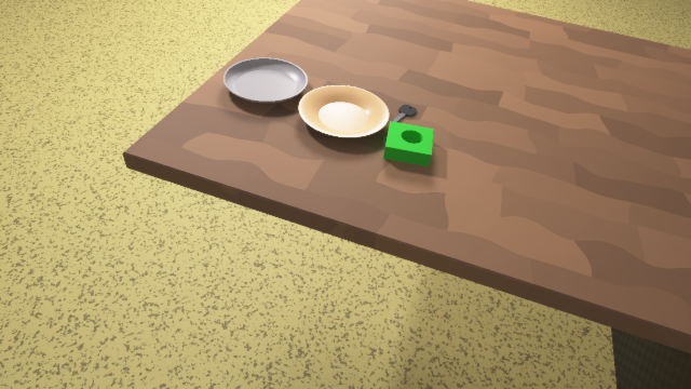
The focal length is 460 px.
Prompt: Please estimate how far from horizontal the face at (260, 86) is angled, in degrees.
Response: 0°

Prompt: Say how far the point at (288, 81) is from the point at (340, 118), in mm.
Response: 131 mm

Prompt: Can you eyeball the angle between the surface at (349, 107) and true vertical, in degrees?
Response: 88°

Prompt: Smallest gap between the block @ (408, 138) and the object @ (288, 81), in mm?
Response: 155 mm

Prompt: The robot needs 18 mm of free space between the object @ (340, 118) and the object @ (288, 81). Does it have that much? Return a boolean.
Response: false

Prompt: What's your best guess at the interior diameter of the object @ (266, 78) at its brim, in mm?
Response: 132 mm

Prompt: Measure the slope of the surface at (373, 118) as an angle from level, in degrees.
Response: 25°

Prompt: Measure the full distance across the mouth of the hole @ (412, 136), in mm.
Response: 32 mm

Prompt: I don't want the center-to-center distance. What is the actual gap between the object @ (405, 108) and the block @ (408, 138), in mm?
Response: 26 mm

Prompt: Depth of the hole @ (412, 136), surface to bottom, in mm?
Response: 13 mm

